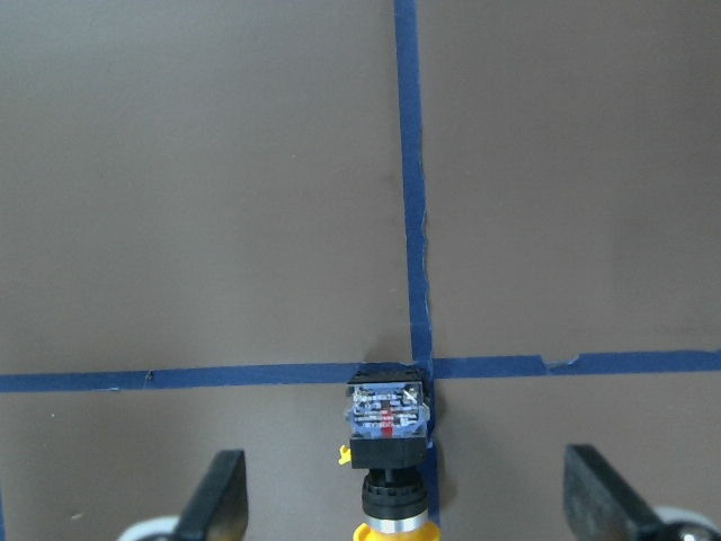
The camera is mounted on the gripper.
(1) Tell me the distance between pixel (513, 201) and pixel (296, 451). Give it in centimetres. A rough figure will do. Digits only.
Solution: 16
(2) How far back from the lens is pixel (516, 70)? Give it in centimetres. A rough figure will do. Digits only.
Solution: 23
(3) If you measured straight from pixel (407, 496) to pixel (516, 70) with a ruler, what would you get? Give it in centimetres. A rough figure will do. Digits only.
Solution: 19
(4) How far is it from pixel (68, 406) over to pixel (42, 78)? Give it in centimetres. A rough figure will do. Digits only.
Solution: 17
